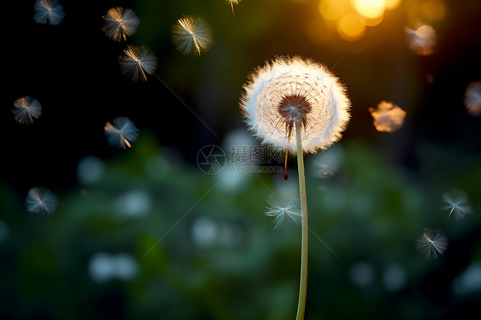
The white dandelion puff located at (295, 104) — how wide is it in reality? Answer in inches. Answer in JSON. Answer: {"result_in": 1.7}
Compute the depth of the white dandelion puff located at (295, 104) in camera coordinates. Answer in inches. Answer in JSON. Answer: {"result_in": 5.4}
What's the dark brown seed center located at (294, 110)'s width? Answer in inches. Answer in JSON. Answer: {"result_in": 0.5}
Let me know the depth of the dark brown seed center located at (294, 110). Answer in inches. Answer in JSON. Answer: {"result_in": 5.4}
